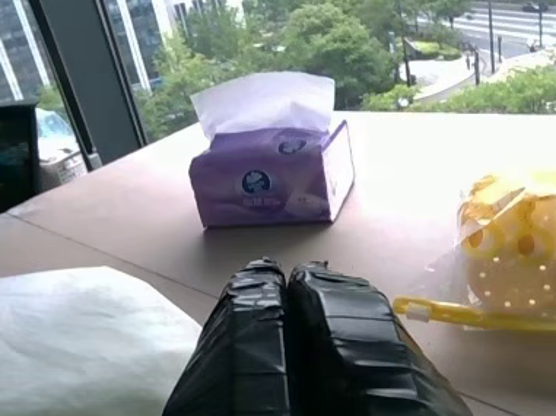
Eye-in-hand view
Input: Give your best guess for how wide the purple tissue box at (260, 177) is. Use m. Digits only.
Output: 0.079
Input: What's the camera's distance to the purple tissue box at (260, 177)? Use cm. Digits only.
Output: 46.2
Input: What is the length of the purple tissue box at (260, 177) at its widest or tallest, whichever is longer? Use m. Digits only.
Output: 0.137
